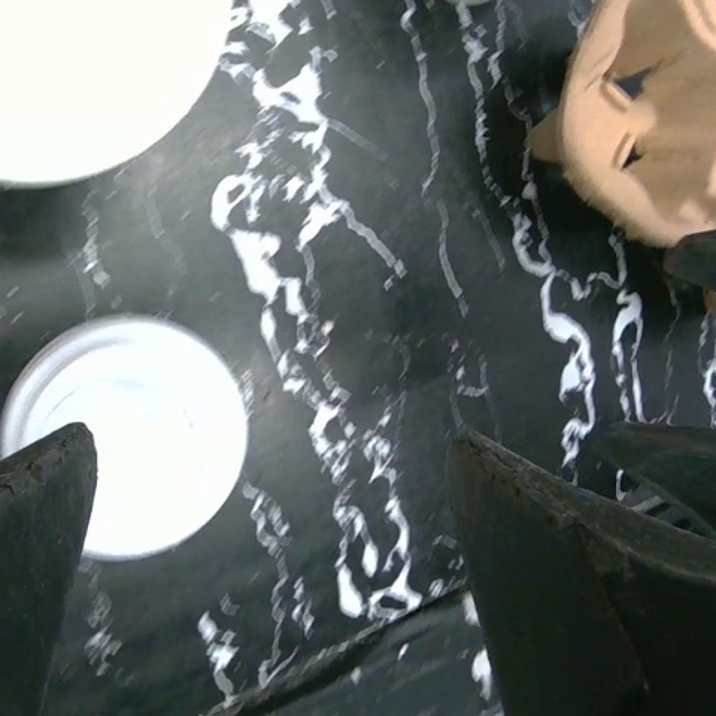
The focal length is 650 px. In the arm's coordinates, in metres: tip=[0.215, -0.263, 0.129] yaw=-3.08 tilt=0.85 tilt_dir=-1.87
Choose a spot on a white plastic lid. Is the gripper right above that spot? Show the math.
White plastic lid: at (130, 379)
Where the gripper would land: (172, 386)
Gap right in the image ≈ -0.016 m
Gap up in the image ≈ 0.003 m
Image right, in the arm's axes = (cos(yaw), sin(yaw)) = (cos(-3.08), sin(-3.08)) = (-0.998, -0.062)
Image up, in the arm's axes = (-sin(yaw), cos(yaw)) = (0.062, -0.998)
Move = gap right × image right + gap up × image up = -0.016 × (-0.998, -0.062) + 0.003 × (0.062, -0.998) = (0.016, -0.002) m
Goal = tip + move = (0.215, -0.263) + (0.016, -0.002) = (0.231, -0.265) m
Distance to move = √(0.016² + (-0.002)²) = 0.016 m
Lined up (within 0.02 m)? 0.016 < 0.02, so yes
